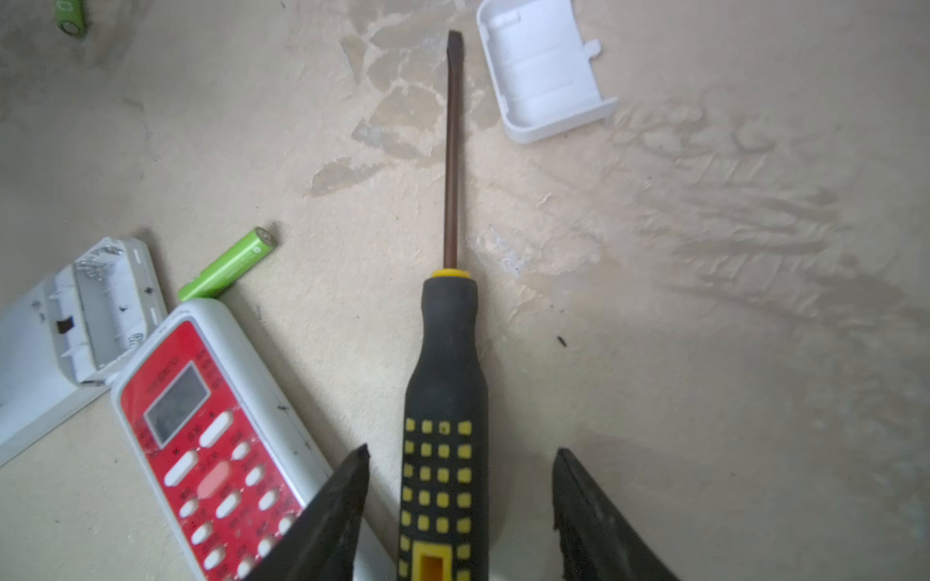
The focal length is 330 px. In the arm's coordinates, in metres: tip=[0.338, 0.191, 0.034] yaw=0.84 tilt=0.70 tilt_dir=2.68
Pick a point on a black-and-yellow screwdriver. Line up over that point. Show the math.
Black-and-yellow screwdriver: at (446, 402)
Where the gripper would land: (456, 473)
Error right in the picture ≈ -0.001 m
Error up in the picture ≈ 0.019 m
Picture right, in the arm's axes = (cos(yaw), sin(yaw)) = (cos(0.84), sin(0.84)) = (0.667, 0.745)
Picture up, in the arm's axes = (-sin(yaw), cos(yaw)) = (-0.745, 0.667)
Move = error right * picture right + error up * picture up = -0.001 * (0.667, 0.745) + 0.019 * (-0.745, 0.667) = (-0.015, 0.012) m
New position = tip + move = (0.338, 0.191) + (-0.015, 0.012) = (0.323, 0.203) m
Distance to move = sqrt((-0.015)^2 + 0.012^2) = 0.019 m
Already lined up (within 0.02 m)? 0.019 < 0.02, so yes
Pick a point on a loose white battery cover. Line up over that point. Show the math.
Loose white battery cover: at (546, 70)
Where the gripper would land: (456, 473)
Error right in the picture ≈ 0.033 m
Error up in the picture ≈ 0.128 m
Picture right, in the arm's axes = (cos(yaw), sin(yaw)) = (cos(0.84), sin(0.84)) = (0.667, 0.745)
Picture up, in the arm's axes = (-sin(yaw), cos(yaw)) = (-0.745, 0.667)
Move = error right * picture right + error up * picture up = 0.033 * (0.667, 0.745) + 0.128 * (-0.745, 0.667) = (-0.073, 0.110) m
New position = tip + move = (0.338, 0.191) + (-0.073, 0.110) = (0.265, 0.301) m
Distance to move = sqrt((-0.073)^2 + 0.110^2) = 0.132 m
Already lined up (within 0.02 m)? 0.132 >= 0.02, so no
